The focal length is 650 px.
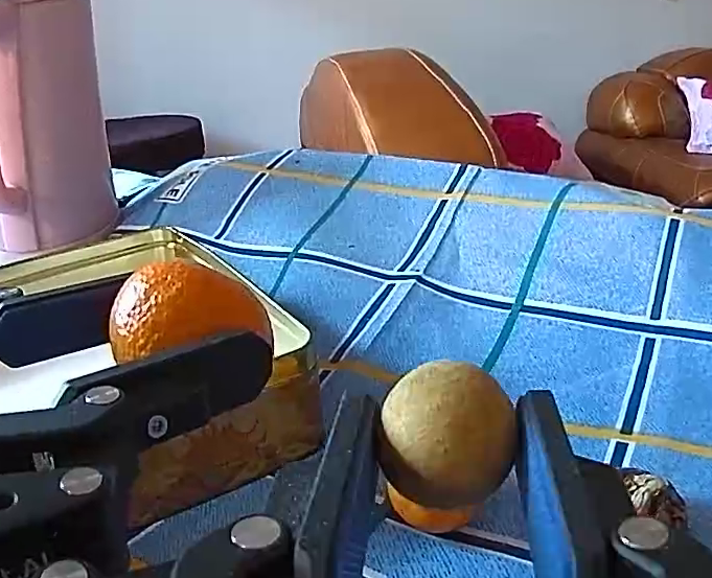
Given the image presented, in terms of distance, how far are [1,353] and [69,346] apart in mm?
20

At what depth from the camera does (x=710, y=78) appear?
7.550 ft

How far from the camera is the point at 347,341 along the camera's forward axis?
35.1cm

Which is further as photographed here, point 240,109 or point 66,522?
point 240,109

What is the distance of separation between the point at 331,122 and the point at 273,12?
1.055 m

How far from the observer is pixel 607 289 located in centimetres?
33.6

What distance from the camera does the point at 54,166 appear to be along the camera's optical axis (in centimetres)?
48.4

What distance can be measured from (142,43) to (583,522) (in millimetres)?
2634

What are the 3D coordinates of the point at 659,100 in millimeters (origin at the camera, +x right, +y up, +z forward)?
(1172, 730, 2230)

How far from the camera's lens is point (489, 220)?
40.0cm

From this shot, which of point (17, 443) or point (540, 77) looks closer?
point (17, 443)

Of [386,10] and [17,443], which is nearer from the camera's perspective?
[17,443]

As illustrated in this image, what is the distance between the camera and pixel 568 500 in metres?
0.085

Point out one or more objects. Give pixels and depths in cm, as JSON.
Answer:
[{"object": "yellow-brown round fruit", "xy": [448, 432], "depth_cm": 10.6}]

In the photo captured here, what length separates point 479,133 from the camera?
4.261 ft

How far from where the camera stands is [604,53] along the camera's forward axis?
8.224 ft

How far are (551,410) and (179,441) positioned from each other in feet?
0.544

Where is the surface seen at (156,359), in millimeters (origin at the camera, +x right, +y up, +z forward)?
(-43, -15, 133)
